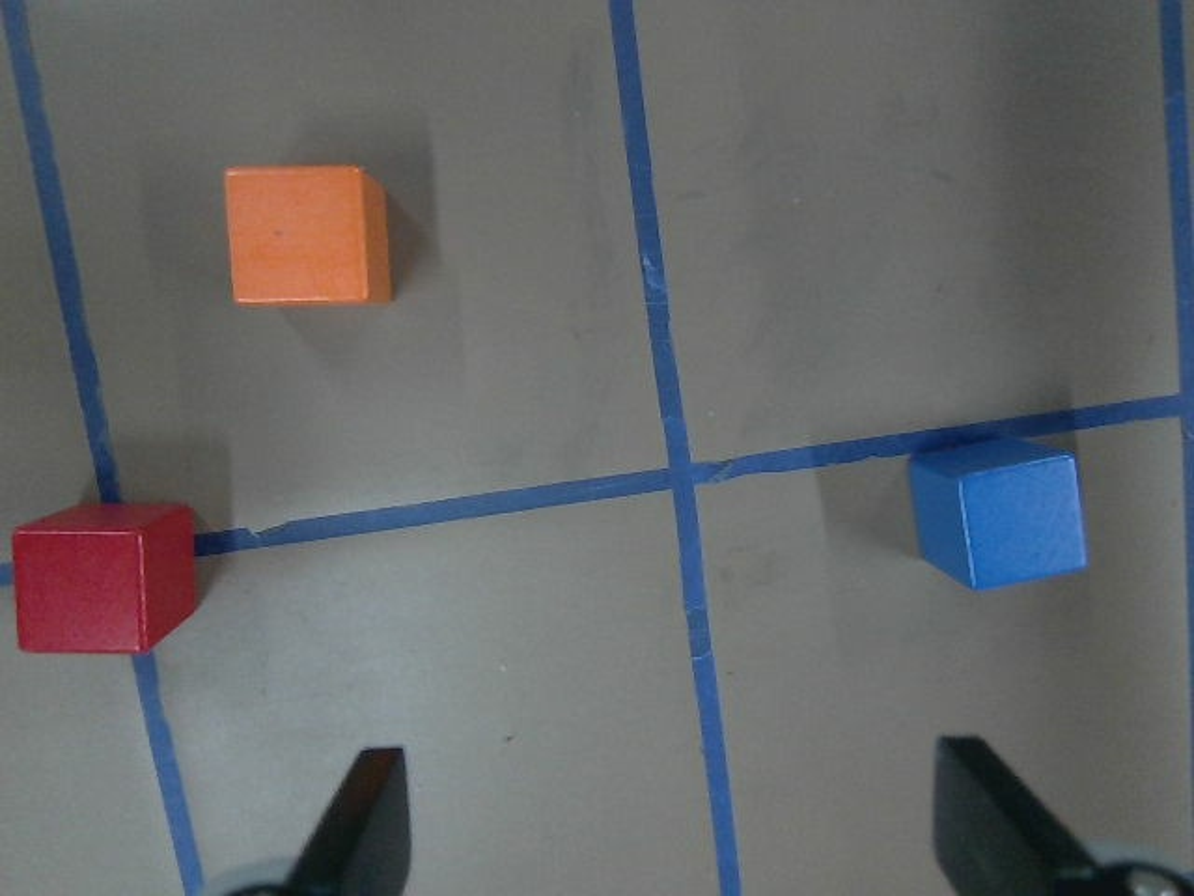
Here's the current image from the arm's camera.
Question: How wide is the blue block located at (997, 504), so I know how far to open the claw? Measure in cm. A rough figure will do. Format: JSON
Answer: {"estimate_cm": 6}

